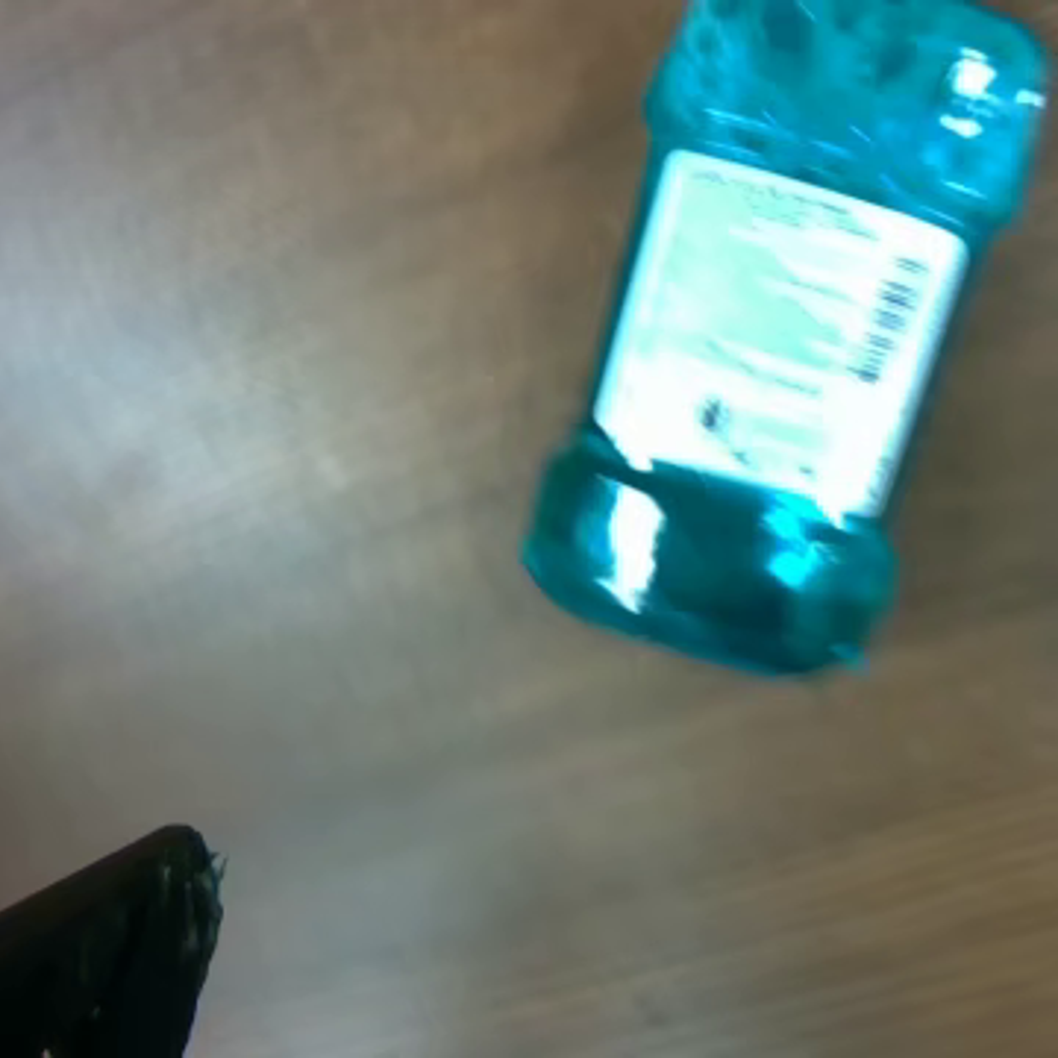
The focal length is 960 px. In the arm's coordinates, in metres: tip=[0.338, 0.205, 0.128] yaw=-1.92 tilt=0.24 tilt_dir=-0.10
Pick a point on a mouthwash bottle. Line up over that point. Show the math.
Mouthwash bottle: at (841, 107)
Going straight down, the gripper lands at: (704, 606)
Error right in the picture: about 0.024 m
Error up in the picture: about 0.093 m
Picture right, in the arm's axes = (cos(yaw), sin(yaw)) = (cos(-1.92), sin(-1.92)) = (-0.342, -0.940)
Picture up, in the arm's axes = (-sin(yaw), cos(yaw)) = (0.940, -0.342)
Move = error right * picture right + error up * picture up = 0.024 * (-0.342, -0.940) + 0.093 * (0.940, -0.342) = (0.079, -0.054) m
New position = tip + move = (0.338, 0.205) + (0.079, -0.054) = (0.417, 0.151) m
Length of the move = sqrt(0.079^2 + (-0.054)^2) = 0.096 m
Lined up already (within 0.02 m)? 0.096 >= 0.02, so no
